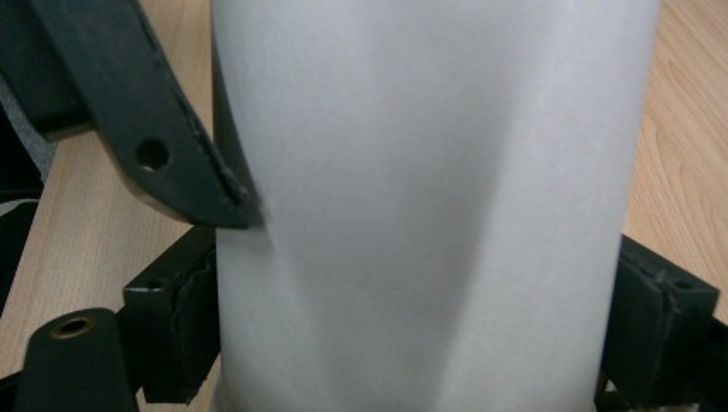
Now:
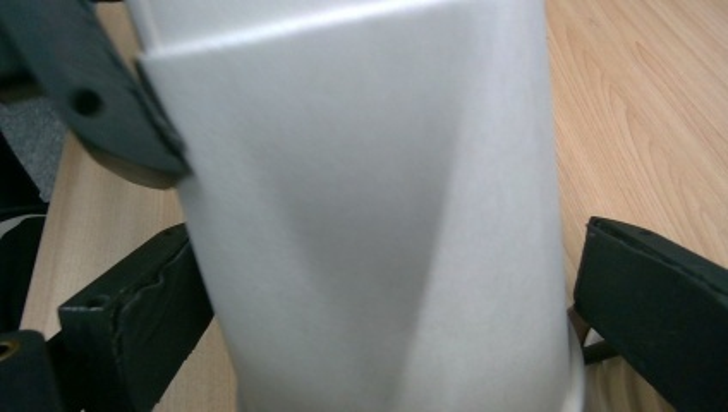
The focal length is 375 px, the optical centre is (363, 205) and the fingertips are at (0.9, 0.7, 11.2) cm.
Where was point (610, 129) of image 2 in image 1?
[639, 152]
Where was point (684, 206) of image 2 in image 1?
[714, 238]
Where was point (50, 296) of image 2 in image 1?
[33, 293]
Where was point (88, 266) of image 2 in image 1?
[77, 264]
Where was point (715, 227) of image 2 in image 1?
out of view
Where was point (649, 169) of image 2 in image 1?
[679, 195]
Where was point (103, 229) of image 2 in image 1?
[97, 224]
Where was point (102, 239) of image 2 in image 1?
[94, 235]
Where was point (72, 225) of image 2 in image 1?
[64, 217]
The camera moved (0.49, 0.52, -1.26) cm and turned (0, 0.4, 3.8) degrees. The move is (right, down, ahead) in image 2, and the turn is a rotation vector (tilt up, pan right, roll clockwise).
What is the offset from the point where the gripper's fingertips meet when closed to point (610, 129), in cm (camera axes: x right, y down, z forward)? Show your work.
Match in image 1: (639, 152)
Lens distortion: small
Without the rotation = (639, 152) rotated by (0, -0.4, -3.8) degrees = (631, 134)
Disparity in x = 631 - 610 = 21 px
Pixels from centre = 631 - 363 = 268 px
Depth = (focal length * move right - pixels from centre * move ahead) / disparity = (375 * 0.49 - 268 * (-1.26)) / 21 = (183.75 - (-337.68)) / 21 = 521.43 / 21 = 24.8 cm
Right of the camera ≈ 16.5 cm
Down from the camera ≈ -5.1 cm
From the fingertips = (right, down, depth) - fingertips = (16.5, -5.1, 24.8) - (0.9, 0.7, 11.2) = (15.6, -5.8, 13.6) cm
Between the fingers? no
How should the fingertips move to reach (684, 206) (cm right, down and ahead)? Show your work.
Match in image 1: (714, 238)
Lens distortion: small
Without the rotation = (714, 238) rotated by (0, -0.4, -3.8) degrees = (711, 215)
Disparity in x = 711 - 684 = 27 px
Pixels from centre = 711 - 363 = 348 px
Depth = (focal length * move right - pixels from centre * move ahead) / disparity = (375 * 0.49 - 348 * (-1.26)) / 27 = (183.75 - (-438.48)) / 27 = 622.23 / 27 = 23.0 cm
Right of the camera ≈ 19.9 cm
Down from the camera ≈ 0.1 cm
From the fingertips = (right, down, depth) - fingertips = (19.9, 0.1, 23.0) - (0.9, 0.7, 11.2) = (19.0, -0.6, 11.8) cm
Between the fingers? no
